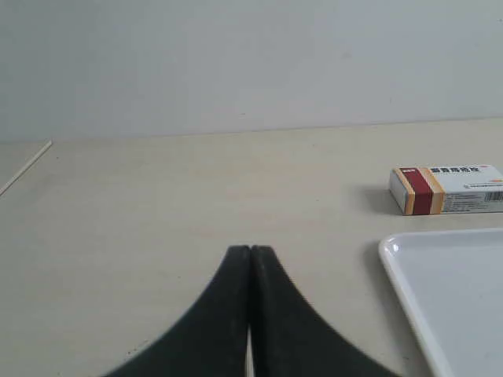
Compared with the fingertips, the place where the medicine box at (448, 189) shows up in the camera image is higher.
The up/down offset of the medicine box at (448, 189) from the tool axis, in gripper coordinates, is 10.1 centimeters down.
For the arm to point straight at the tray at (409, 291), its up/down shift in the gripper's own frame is 15.3 centimeters down.
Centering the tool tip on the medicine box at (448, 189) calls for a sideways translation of 22.0 centimeters to the right.
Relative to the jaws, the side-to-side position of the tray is 14.1 centimeters to the right.
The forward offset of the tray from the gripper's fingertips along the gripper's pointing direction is 19.0 centimeters.
